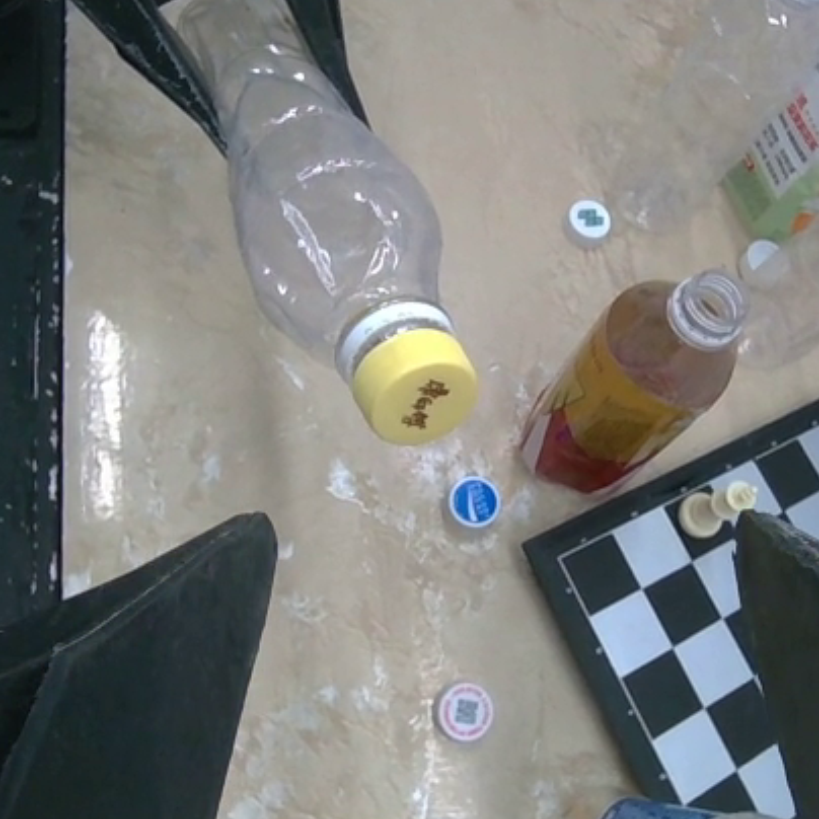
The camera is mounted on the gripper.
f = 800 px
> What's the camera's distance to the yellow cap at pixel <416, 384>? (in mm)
about 194 mm
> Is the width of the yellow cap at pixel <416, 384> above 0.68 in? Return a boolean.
true
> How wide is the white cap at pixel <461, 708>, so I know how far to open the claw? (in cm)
about 2.9 cm
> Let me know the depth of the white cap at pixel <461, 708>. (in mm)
about 407 mm
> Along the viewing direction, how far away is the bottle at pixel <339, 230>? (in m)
about 0.212 m
